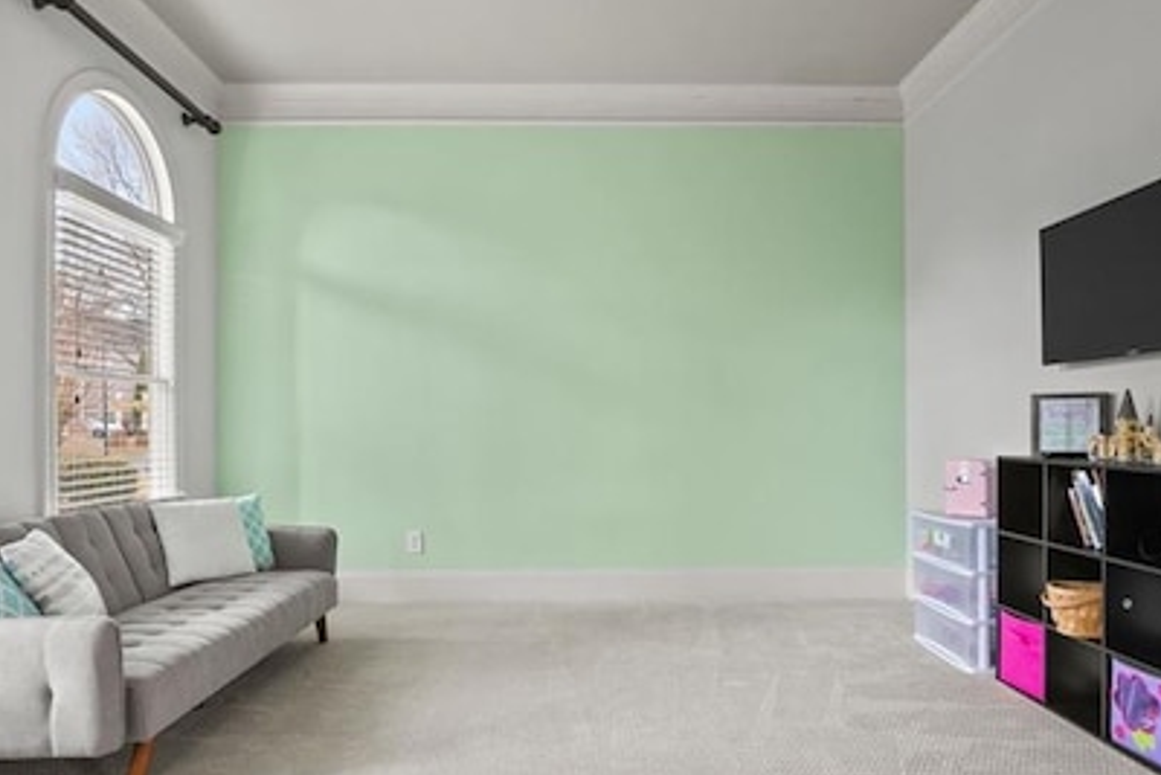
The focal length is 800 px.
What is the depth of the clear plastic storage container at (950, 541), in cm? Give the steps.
Endpoints: (909, 535), (992, 548)
Actual size ≈ 38.0 cm
Apparent size = √((992 − 909)² + (548 − 535)²) = 84 px
Distance from the camera = focal length × actual size ÷ apparent size = 800 × 38.0 ÷ 84 = 361.9 cm
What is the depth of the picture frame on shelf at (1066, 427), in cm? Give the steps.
Endpoints: (1030, 423), (1109, 423)
Actual size ≈ 31.1 cm
Apparent size = 1109 − 1030 = 79 px
Distance from the camera = focal length × actual size ÷ apparent size = 800 × 31.1 ÷ 79 = 314.9 cm
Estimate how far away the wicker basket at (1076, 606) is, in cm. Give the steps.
Endpoints: (1042, 602), (1103, 602)
Actual size ≈ 21.4 cm
Apparent size = 1103 − 1042 = 61 px
Distance from the camera = focal length × actual size ÷ apparent size = 800 × 21.4 ÷ 61 = 280.7 cm
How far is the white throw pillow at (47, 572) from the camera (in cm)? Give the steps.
Endpoints: (30, 530), (100, 616)
Actual size ≈ 35.1 cm
Apparent size = √((100 − 30)² + (616 − 530)²) = 111 px
Distance from the camera = focal length × actual size ÷ apparent size = 800 × 35.1 ÷ 111 = 253.0 cm
